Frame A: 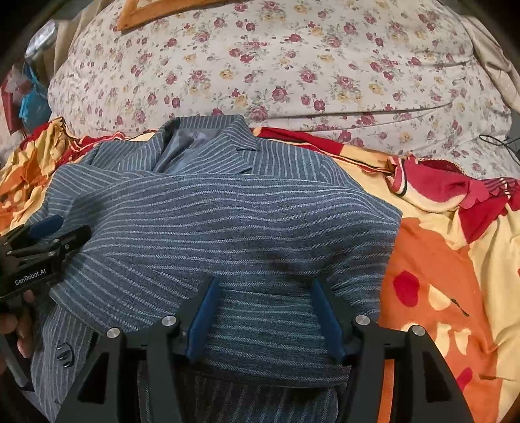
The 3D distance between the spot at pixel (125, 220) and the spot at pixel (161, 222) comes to 4.0 centimeters.
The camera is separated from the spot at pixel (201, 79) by 27.8 centimeters.
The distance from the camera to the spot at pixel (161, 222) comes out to 14.4 centimeters.
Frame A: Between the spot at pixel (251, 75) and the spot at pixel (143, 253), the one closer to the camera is the spot at pixel (143, 253).
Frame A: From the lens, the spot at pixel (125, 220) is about 14.5 centimeters away.
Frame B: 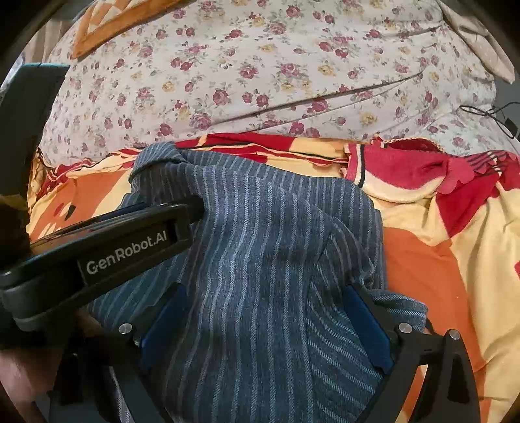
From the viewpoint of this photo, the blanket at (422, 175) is 18.2 centimeters away.
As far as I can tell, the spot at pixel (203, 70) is 24.1 centimeters from the camera.
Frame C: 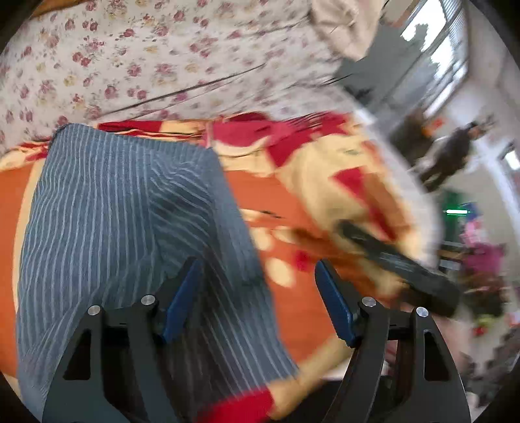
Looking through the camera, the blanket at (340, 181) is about 33.4 centimeters away.
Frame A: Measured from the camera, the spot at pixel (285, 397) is 8.3 centimeters away.
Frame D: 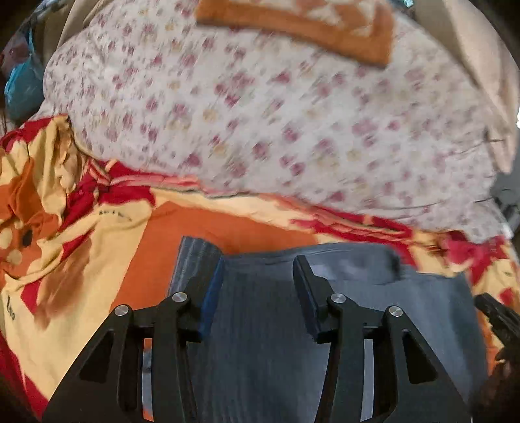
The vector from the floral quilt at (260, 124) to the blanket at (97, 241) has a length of 29.6 centimeters.
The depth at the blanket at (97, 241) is 18.6 centimeters.
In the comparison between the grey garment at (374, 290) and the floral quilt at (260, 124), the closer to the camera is the grey garment.
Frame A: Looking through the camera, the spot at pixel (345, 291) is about 10.7 centimeters away.
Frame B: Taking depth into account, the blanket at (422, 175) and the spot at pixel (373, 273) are 17.3 centimeters apart.
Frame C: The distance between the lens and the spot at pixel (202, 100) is 37.4 centimeters.
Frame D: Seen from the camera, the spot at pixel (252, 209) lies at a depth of 31.0 centimeters.
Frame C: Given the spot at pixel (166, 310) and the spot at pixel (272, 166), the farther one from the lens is the spot at pixel (272, 166).
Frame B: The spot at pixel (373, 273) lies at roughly 11.3 centimeters from the camera.
